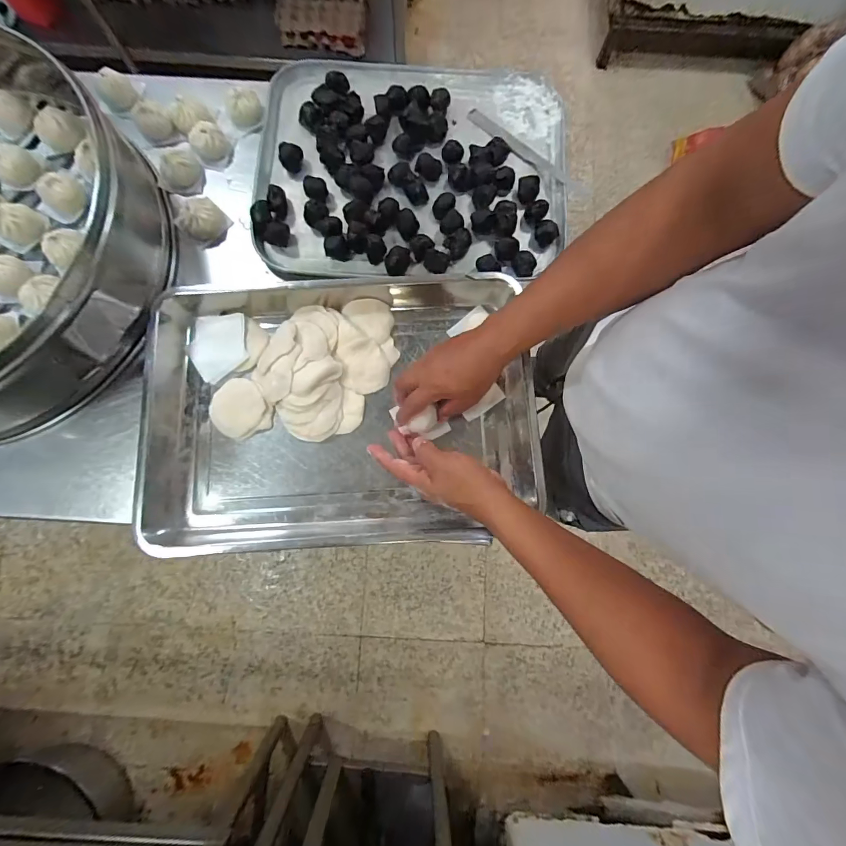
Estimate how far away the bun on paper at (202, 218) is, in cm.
56.7
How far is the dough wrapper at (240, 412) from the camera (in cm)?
52.4
